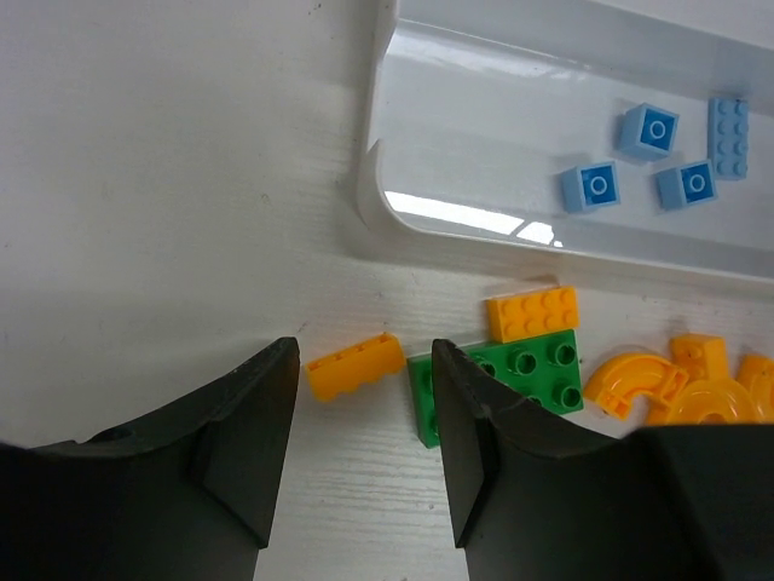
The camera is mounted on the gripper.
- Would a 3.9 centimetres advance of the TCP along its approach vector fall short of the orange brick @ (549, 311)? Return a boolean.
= False
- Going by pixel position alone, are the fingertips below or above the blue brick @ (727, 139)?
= Below
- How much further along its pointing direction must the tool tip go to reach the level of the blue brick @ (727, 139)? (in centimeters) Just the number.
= 8.7
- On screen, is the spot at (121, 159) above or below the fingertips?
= Above
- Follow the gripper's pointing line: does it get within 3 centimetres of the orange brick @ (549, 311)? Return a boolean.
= False
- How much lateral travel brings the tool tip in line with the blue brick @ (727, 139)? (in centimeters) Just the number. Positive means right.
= 14.3
